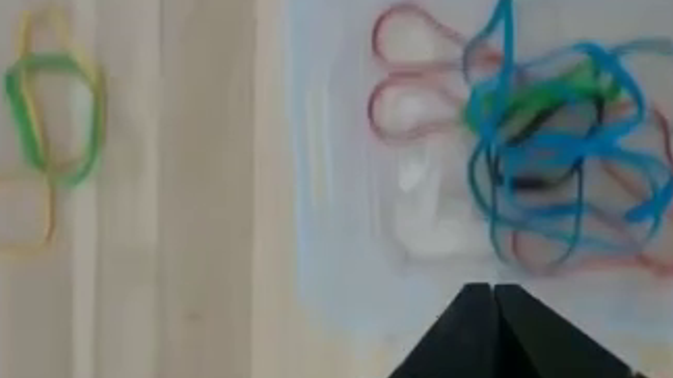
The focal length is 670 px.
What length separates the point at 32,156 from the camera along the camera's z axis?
0.349 meters

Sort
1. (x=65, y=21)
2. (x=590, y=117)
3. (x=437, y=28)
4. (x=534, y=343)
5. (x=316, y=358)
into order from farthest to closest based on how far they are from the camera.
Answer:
1. (x=65, y=21)
2. (x=316, y=358)
3. (x=437, y=28)
4. (x=590, y=117)
5. (x=534, y=343)

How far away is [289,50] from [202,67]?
4.3cm

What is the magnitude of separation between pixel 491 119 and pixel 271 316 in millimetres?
137

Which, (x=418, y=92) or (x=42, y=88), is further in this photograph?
(x=42, y=88)

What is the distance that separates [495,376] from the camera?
7.5 centimetres

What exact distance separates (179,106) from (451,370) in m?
0.275

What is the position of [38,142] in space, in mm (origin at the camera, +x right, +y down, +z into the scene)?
(-144, -23, 347)

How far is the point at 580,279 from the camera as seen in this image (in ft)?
0.929

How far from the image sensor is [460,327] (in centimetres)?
8.6

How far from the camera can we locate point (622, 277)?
10.97 inches

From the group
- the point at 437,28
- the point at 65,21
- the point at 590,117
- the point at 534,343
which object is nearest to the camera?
the point at 534,343

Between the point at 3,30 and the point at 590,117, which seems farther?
the point at 3,30

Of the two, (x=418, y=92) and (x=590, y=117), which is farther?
(x=418, y=92)

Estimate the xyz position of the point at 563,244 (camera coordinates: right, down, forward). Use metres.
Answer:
(0.099, 0.024, 0.282)

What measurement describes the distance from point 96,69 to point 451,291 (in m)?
0.200

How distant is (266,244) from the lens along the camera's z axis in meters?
0.320

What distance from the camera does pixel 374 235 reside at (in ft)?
1.003

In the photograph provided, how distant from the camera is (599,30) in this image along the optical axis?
0.275m

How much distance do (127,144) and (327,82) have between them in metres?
0.103

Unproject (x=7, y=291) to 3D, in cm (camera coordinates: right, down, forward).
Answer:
(-16.4, 5.2, 35.6)

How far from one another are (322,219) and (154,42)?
0.381 feet

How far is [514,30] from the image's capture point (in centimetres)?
28.4
